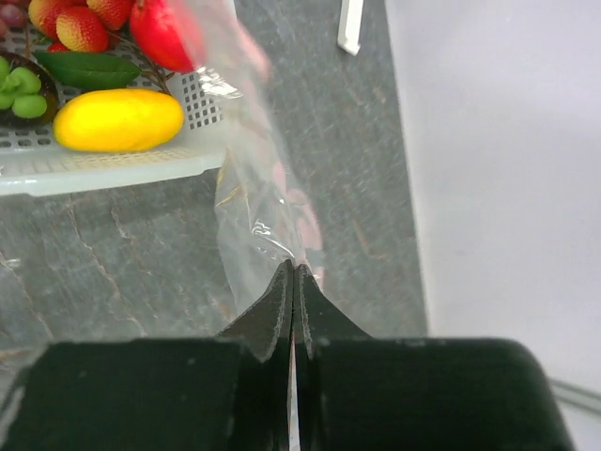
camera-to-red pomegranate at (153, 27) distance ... 12.9 inches
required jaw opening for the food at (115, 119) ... 2.3 inches
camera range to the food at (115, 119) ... 13.5 inches
